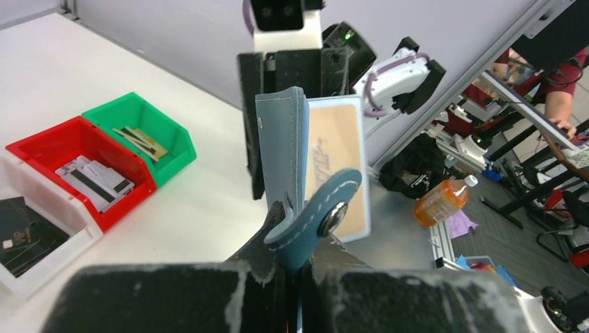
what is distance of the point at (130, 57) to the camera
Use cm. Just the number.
79.6

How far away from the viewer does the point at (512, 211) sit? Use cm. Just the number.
338.0

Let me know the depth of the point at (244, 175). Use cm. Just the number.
72.6

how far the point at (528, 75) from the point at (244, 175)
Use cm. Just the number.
128.7

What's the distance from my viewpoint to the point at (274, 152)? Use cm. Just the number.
15.2

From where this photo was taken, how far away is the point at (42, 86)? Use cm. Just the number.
61.9

